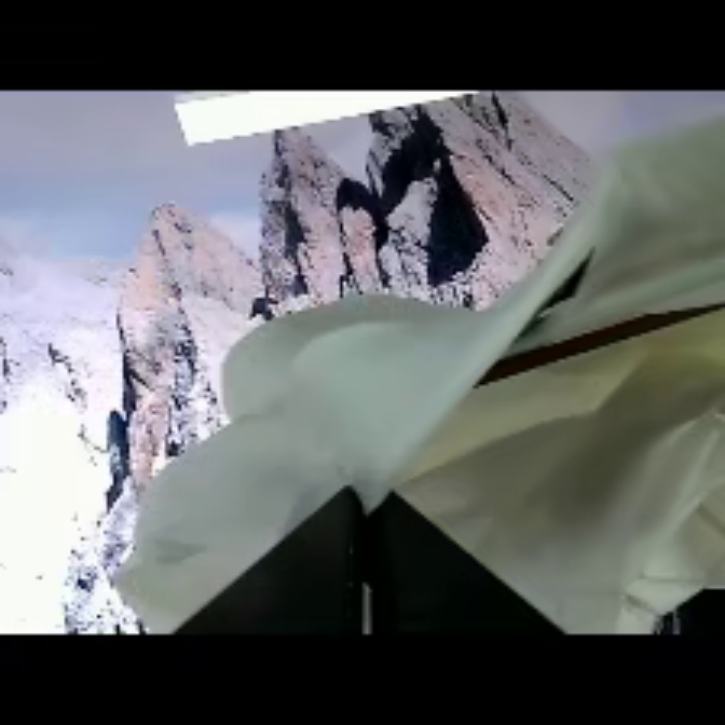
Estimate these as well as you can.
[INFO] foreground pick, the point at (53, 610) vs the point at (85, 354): the point at (53, 610)
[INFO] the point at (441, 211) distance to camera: 75.2 cm
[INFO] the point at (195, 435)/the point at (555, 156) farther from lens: the point at (555, 156)
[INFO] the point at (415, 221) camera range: 74.2 cm
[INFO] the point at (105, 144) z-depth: 71.5 cm
